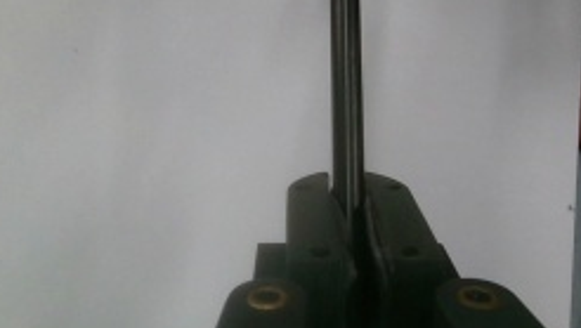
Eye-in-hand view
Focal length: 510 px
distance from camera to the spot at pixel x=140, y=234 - 7 inches
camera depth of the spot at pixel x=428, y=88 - 9 inches
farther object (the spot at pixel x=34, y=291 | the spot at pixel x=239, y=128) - The spot at pixel x=239, y=128
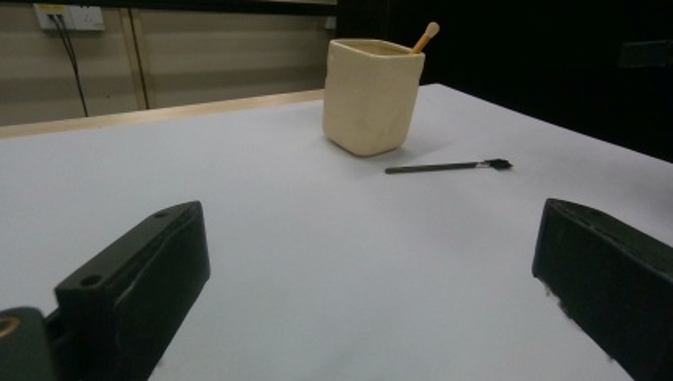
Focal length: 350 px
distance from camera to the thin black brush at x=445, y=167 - 15 inches
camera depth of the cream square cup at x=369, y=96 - 14 inches
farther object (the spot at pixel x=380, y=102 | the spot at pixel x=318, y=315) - The spot at pixel x=380, y=102
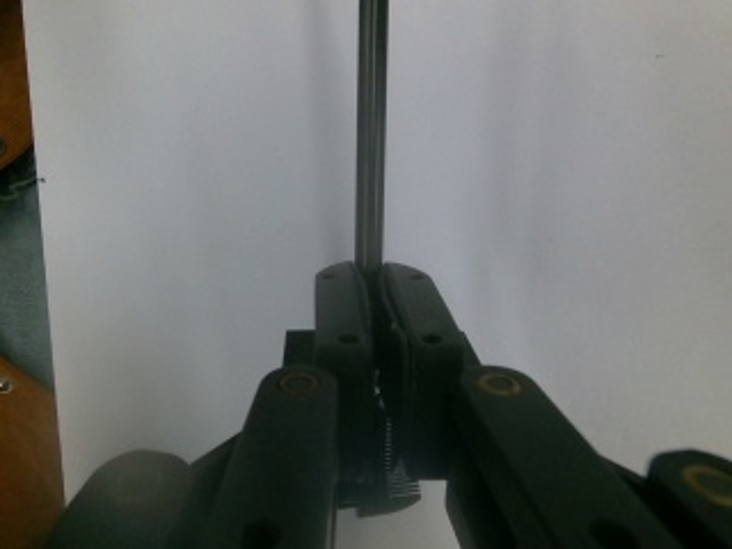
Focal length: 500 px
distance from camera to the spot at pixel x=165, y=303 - 7 inches
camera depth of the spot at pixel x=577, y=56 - 7 inches
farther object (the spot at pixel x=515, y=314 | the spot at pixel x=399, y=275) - The spot at pixel x=515, y=314
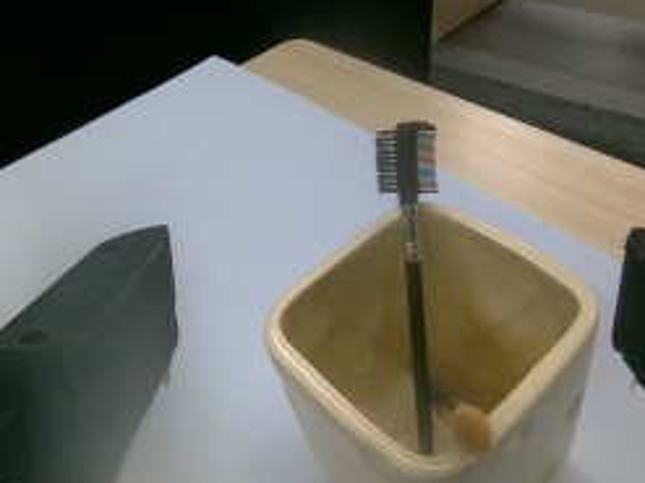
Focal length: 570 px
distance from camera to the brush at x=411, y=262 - 8 inches
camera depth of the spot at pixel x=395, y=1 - 49 inches
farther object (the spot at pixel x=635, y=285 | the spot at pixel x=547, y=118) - The spot at pixel x=547, y=118
